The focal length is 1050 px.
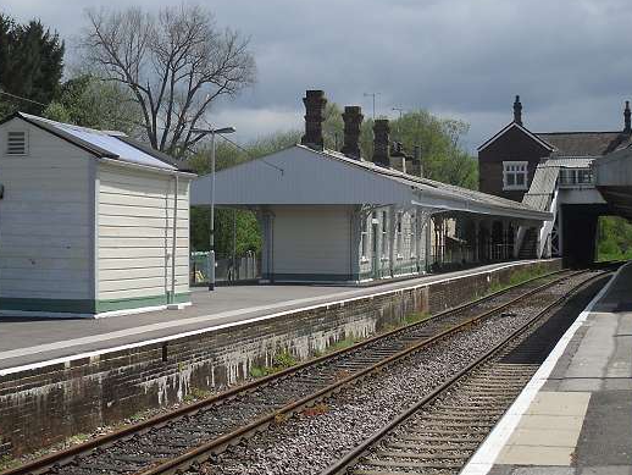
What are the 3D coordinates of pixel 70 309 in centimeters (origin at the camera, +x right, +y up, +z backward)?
(-408, -119, -1760)

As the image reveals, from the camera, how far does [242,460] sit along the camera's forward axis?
1032cm

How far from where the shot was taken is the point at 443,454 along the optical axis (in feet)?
34.8

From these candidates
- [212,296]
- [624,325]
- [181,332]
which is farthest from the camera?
[212,296]

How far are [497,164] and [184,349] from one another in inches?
2635

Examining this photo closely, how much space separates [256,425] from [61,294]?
6.98 meters

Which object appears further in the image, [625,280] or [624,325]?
[625,280]

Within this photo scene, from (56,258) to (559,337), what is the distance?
1104cm

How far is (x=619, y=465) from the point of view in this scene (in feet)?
29.3

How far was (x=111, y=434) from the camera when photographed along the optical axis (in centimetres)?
1115

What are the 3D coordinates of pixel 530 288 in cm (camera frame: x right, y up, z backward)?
(816, -194, -4038)

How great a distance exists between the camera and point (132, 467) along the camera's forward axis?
10.00 meters

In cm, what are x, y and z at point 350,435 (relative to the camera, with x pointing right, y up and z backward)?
(38, -216, -1176)

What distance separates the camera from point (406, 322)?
26634 millimetres

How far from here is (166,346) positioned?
13.8 metres

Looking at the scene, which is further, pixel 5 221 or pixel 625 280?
pixel 625 280

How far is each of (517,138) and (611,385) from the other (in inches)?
2623

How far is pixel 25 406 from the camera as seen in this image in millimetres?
10678

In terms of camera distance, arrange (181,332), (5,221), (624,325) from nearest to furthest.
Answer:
(181,332)
(5,221)
(624,325)

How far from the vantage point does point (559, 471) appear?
345 inches

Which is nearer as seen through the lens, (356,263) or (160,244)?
(160,244)

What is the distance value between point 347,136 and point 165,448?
39373 millimetres

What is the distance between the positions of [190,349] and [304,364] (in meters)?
3.17
